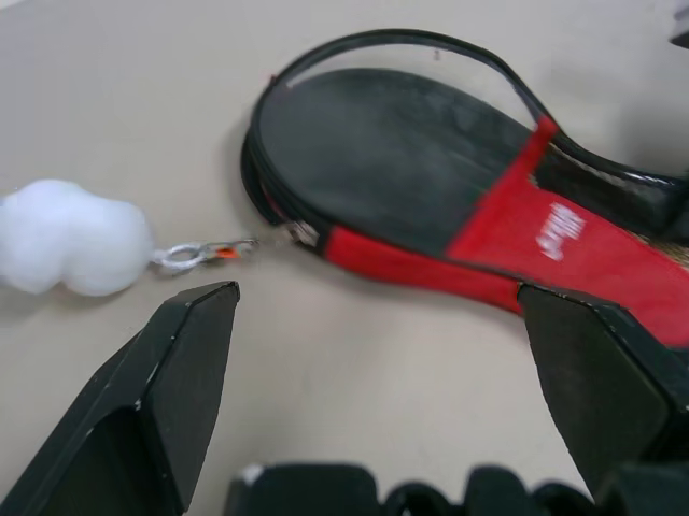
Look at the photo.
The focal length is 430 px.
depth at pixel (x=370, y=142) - 230 millimeters.
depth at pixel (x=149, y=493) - 63 millimeters.
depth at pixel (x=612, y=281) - 187 millimeters.
